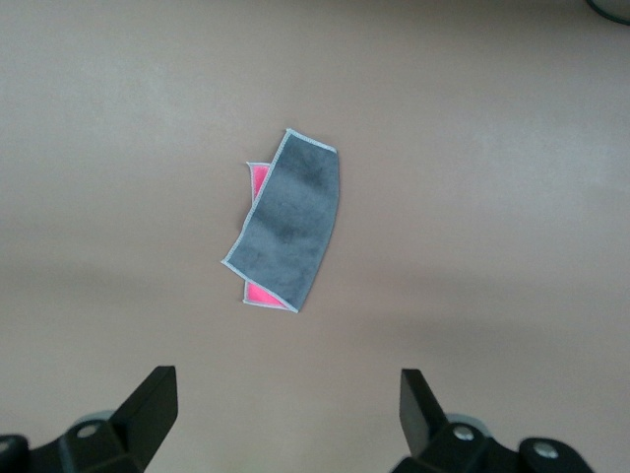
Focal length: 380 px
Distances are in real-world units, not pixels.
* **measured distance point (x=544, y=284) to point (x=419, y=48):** 15.9 in
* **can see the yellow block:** No
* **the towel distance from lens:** 22.3 in
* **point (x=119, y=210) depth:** 22.3 in
